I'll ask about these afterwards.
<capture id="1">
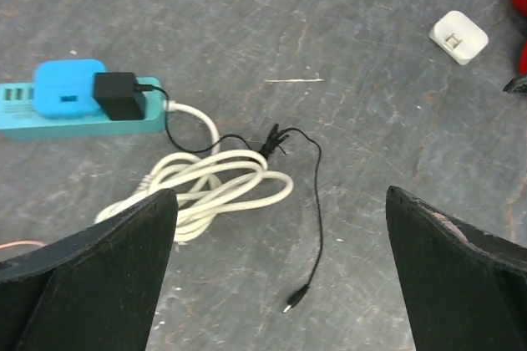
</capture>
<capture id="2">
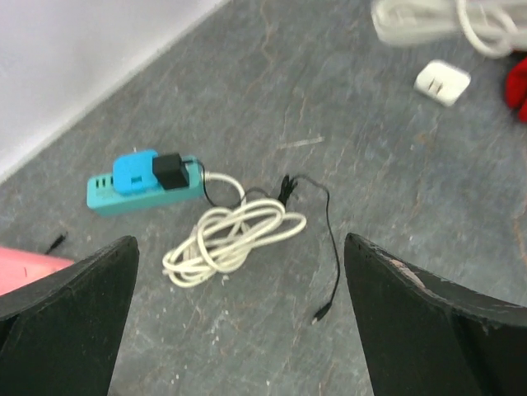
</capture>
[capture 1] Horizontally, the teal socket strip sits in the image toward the left.
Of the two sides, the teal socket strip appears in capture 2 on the left.
